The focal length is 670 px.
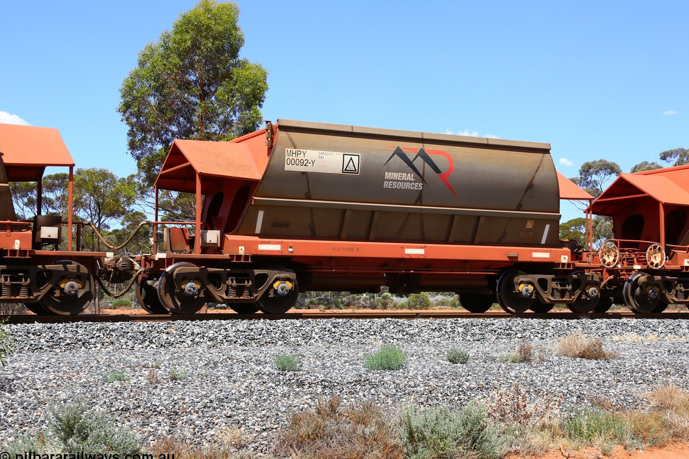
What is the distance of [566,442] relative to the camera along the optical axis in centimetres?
629

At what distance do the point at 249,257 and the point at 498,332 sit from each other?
16.1 ft

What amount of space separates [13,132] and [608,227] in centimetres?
3976

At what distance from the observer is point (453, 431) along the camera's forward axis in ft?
19.3

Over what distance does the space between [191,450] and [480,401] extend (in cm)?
304

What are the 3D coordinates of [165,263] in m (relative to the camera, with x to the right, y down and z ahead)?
(-3.44, 0.66, 13.03)

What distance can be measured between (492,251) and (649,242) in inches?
190

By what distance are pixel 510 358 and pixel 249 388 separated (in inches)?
156

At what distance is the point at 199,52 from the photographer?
25294 mm

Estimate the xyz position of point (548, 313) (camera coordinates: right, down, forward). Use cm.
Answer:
(473, 196, 1557)

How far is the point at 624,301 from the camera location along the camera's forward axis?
17.2 meters

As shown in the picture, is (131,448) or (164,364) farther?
(164,364)

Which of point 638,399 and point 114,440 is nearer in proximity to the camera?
point 114,440

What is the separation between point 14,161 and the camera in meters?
12.1

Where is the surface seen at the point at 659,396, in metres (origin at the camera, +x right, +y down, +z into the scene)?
(3.53, 1.87, 7.47)

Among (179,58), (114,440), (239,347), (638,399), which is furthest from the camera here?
(179,58)

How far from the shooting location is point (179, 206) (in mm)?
25850

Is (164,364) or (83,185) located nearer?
(164,364)

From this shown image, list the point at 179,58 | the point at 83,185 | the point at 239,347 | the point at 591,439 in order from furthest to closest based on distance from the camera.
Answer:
the point at 83,185 > the point at 179,58 > the point at 239,347 > the point at 591,439

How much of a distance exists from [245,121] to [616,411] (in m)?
19.3

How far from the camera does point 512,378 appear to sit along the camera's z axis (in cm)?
794

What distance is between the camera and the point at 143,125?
83.1 feet

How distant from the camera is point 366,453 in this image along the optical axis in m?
5.66
